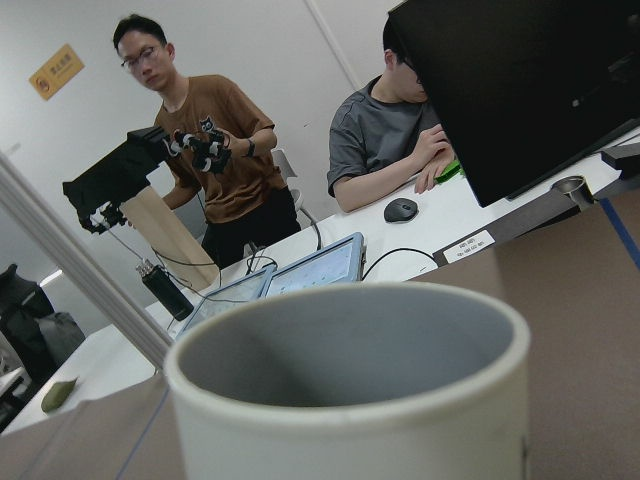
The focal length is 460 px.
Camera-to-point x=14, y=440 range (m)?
Along the camera's viewing axis, point x=14, y=440 is 1.187 metres out.
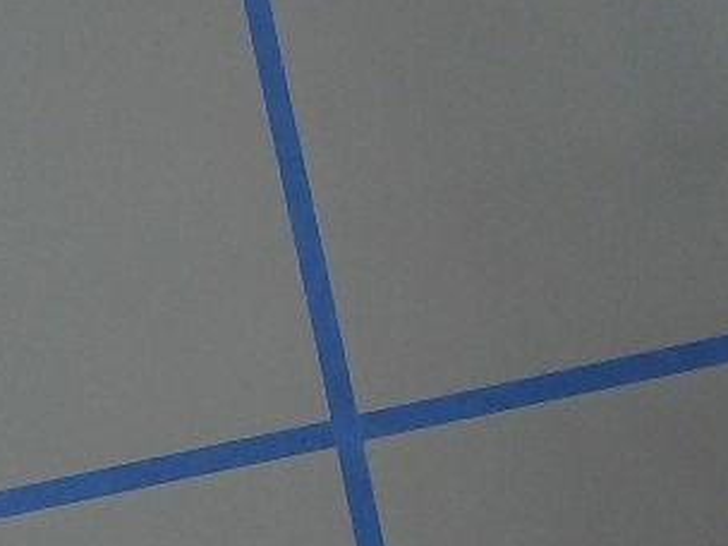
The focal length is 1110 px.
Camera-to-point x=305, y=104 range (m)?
Along the camera's viewing axis, point x=305, y=104 is 0.428 metres out.
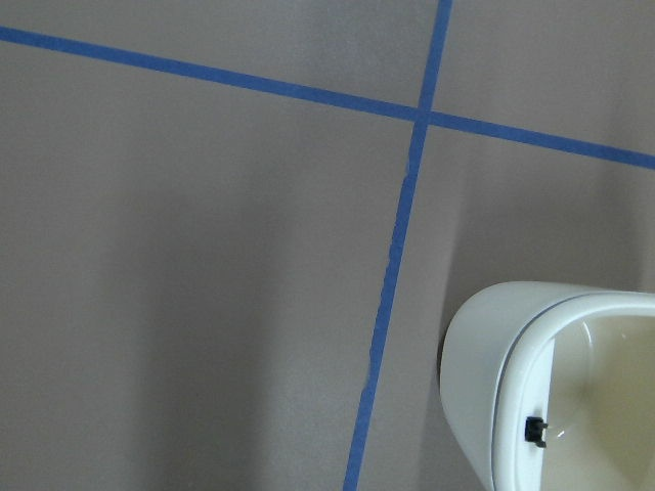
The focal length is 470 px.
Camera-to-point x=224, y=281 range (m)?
Along the camera's viewing axis, point x=224, y=281 is 0.347 metres out.
